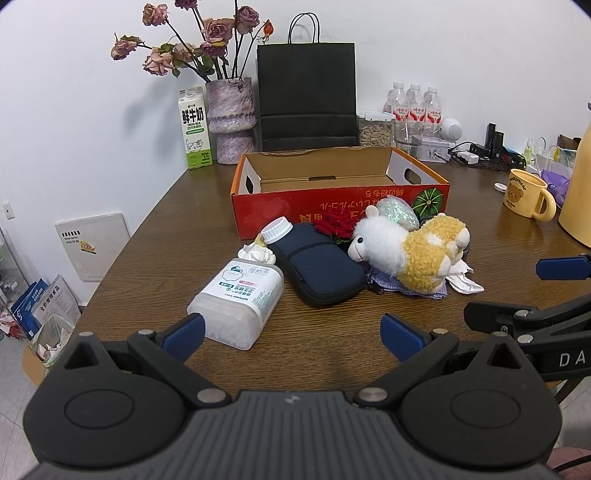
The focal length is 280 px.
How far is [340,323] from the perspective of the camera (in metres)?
0.26

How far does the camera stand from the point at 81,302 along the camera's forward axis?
1.16 meters

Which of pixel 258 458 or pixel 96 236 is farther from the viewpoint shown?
pixel 96 236

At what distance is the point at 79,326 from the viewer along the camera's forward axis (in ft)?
0.84

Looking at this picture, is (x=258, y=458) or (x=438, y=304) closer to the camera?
(x=258, y=458)

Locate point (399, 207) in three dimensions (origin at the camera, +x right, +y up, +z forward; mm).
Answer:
(133, 50, 326)

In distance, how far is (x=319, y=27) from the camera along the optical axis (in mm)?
612

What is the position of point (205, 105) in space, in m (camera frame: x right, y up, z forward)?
(-0.243, 0.389, 0.662)

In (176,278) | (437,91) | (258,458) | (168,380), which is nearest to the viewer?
(258,458)

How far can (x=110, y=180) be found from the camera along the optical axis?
833 millimetres

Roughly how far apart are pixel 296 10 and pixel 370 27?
0.22 m

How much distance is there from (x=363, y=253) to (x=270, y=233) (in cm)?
11.8

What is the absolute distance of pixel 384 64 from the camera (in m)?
0.67

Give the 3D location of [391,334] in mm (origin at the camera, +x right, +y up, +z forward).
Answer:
(49, -43, 126)

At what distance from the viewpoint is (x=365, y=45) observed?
64.1 cm

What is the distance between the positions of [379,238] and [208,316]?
188 millimetres

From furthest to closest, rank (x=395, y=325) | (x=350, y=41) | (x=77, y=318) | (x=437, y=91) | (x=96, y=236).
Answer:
(x=77, y=318) > (x=96, y=236) > (x=437, y=91) > (x=350, y=41) > (x=395, y=325)

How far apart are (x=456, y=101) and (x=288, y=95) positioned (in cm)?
58.5

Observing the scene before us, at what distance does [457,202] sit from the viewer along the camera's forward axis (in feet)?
1.59

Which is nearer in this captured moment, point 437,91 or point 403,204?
point 403,204

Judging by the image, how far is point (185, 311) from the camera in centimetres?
28.4

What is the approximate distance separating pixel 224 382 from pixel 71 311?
1.44 meters

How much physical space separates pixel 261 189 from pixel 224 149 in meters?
0.25
